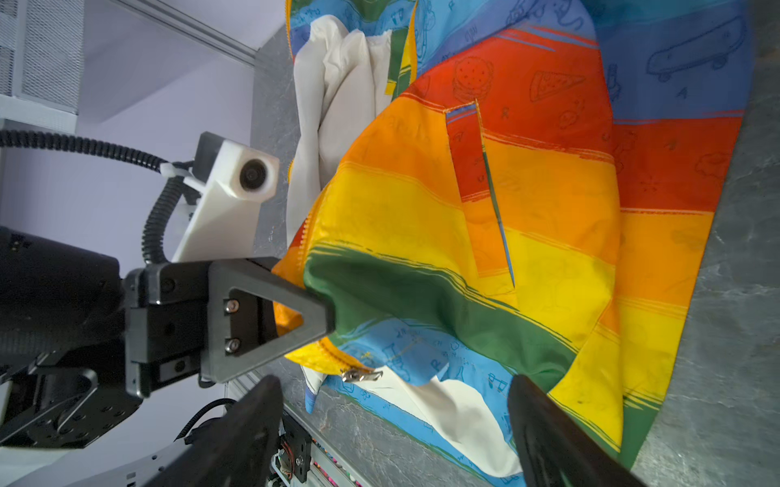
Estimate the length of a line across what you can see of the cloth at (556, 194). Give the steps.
True size ≈ 21.8 cm
Edge pixels: (361, 134), (706, 240)
Apparent size = √((706 - 361)² + (240 - 134)²) = 361 px
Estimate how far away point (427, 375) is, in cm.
15.4
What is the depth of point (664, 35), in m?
0.175
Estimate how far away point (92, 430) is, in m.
0.204
